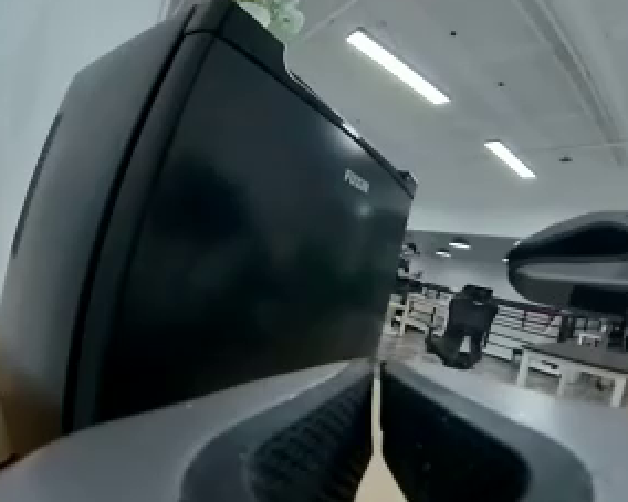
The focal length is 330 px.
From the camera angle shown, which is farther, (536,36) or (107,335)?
(536,36)

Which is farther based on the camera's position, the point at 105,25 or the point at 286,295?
the point at 105,25

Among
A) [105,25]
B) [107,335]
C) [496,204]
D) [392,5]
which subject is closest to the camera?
[107,335]

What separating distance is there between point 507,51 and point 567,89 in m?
0.959

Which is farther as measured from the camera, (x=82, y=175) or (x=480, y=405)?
(x=82, y=175)

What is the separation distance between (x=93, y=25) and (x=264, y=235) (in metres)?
0.930

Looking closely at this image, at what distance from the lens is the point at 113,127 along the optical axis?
233mm

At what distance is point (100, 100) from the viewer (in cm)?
28.0

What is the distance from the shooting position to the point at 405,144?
18.074 feet

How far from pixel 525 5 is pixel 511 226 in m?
3.647

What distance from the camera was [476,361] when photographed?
10.508 feet

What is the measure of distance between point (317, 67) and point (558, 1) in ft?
10.628

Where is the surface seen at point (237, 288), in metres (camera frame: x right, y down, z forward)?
(-0.060, 0.030, 0.268)

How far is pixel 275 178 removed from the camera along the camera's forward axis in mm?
270

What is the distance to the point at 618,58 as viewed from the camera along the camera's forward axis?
6.761 feet

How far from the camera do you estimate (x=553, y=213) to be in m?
4.487

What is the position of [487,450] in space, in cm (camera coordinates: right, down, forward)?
(3.8, 4.8, 6.7)

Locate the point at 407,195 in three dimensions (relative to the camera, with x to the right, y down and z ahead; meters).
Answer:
(0.143, -0.084, 0.492)

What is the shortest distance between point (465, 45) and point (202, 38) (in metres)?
3.811

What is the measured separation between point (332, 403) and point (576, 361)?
2916 mm

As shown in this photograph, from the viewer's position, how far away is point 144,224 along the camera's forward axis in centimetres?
20.0

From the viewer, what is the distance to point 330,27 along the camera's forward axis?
3.362 meters

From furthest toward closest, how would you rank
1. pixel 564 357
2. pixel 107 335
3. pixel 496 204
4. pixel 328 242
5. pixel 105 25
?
pixel 496 204
pixel 564 357
pixel 105 25
pixel 328 242
pixel 107 335
